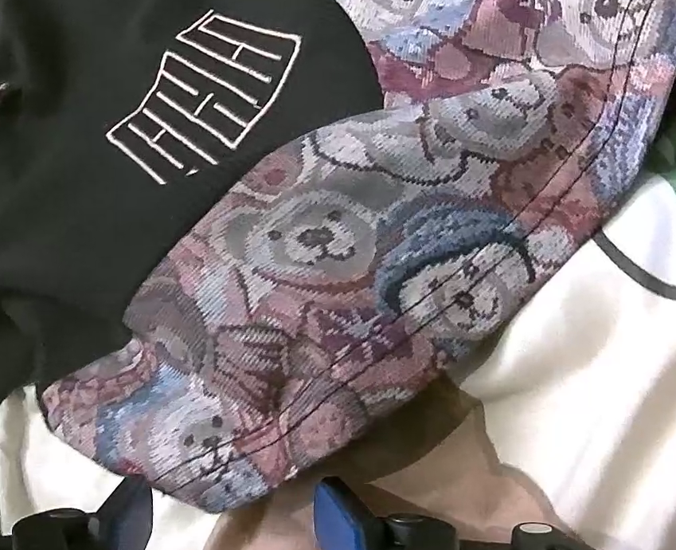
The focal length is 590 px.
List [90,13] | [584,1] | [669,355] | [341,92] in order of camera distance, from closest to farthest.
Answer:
[669,355] → [584,1] → [341,92] → [90,13]

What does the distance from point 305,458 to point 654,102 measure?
5.49 inches

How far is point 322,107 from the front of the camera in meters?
0.216

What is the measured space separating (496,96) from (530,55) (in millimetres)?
23

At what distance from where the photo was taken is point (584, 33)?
15.8 centimetres

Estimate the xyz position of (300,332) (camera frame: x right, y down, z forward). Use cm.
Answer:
(-1.0, 1.5, 15.9)

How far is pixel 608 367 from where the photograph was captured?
150 mm

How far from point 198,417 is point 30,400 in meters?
0.132

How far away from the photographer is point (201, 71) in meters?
0.249

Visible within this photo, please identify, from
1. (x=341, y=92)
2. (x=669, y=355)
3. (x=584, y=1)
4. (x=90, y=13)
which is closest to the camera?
(x=669, y=355)

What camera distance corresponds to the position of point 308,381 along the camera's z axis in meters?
0.159

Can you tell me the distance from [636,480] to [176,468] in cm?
13.4

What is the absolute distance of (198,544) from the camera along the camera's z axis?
0.193 m

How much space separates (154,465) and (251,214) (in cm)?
8.4

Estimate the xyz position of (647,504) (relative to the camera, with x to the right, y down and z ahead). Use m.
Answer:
(0.083, 0.055, 0.131)

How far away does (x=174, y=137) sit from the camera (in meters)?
0.246

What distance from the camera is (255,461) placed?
16.4cm

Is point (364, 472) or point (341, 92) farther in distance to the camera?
point (341, 92)

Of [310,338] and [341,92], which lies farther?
[341,92]

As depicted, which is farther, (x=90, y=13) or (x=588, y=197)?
(x=90, y=13)

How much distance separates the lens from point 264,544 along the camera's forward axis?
177 millimetres

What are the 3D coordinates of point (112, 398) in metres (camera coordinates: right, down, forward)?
(-0.078, 0.042, 0.194)

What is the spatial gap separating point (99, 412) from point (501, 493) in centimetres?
13.6
